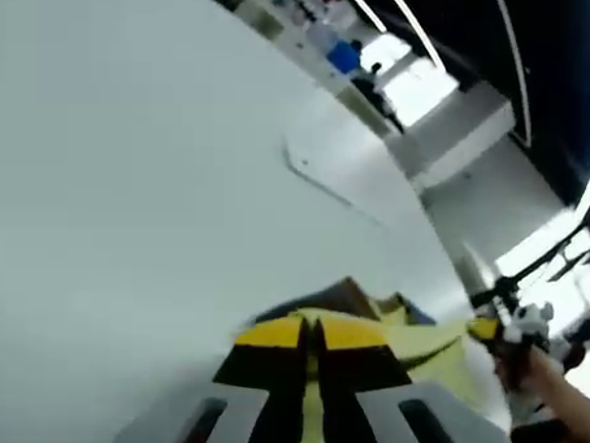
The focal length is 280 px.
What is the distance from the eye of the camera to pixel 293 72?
640mm

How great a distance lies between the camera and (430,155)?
3639 millimetres

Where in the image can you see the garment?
[313, 426]

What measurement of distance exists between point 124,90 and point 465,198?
4992 mm

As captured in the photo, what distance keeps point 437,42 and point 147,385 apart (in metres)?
5.85

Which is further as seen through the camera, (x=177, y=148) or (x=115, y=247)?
(x=177, y=148)

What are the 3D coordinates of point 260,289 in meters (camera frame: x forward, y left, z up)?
(0.176, 0.023, -0.044)

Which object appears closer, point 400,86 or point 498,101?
point 498,101

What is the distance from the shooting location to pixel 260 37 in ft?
2.08

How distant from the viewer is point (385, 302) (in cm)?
28.6

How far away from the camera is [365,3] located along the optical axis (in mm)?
4533

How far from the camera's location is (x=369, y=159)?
669 millimetres

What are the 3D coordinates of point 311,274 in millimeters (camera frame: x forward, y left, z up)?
(225, -13, -44)

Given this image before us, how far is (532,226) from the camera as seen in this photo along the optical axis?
3.24 meters

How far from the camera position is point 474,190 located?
4.02m

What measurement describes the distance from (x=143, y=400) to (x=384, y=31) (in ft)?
22.91

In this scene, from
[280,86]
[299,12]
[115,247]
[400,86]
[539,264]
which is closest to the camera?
[115,247]

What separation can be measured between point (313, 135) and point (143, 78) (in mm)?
294
